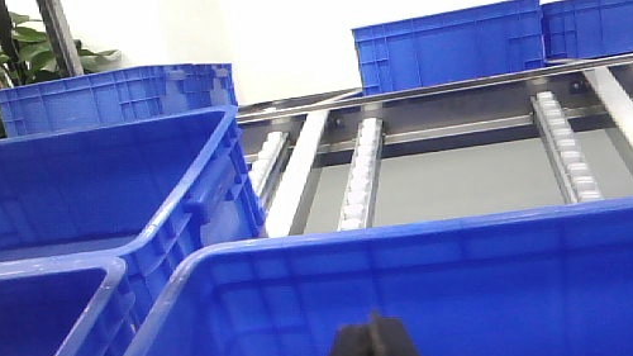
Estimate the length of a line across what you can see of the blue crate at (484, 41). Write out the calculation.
Physical span ≈ 38.7 cm
Opposite edges: (359, 61), (540, 31)
Span in pixels = √((540 − 359)² + (61 − 31)²) = 183 px
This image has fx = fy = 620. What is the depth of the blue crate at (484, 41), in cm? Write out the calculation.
Distance = focal length × physical span ÷ span in pixels = 620 × 38.7 ÷ 183 = 131.1 cm
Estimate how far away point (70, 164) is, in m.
0.81
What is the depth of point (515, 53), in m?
1.33
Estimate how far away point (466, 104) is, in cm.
105.8
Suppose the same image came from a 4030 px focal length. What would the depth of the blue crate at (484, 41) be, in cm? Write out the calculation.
Distance = focal length × physical span ÷ span in pixels = 4030 × 38.7 ÷ 183 = 852.2 cm
